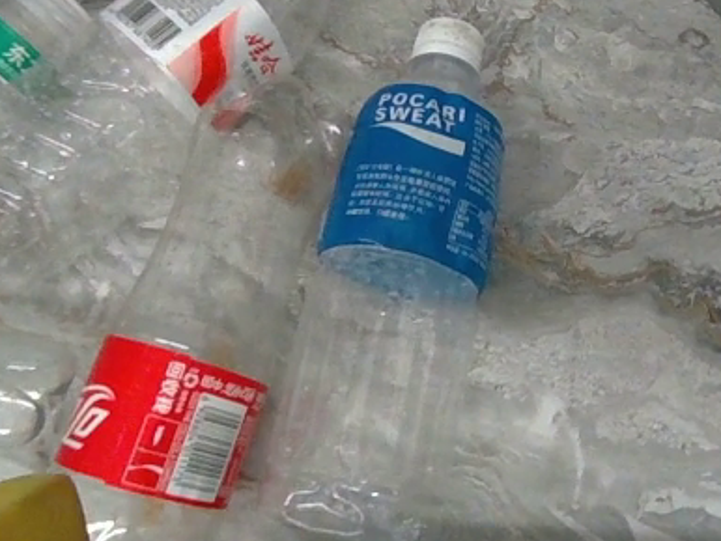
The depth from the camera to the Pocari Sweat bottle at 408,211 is 259 mm.
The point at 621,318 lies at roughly 298 mm from the camera.
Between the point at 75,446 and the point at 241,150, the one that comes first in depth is the point at 75,446.
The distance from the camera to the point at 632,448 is 282 mm.
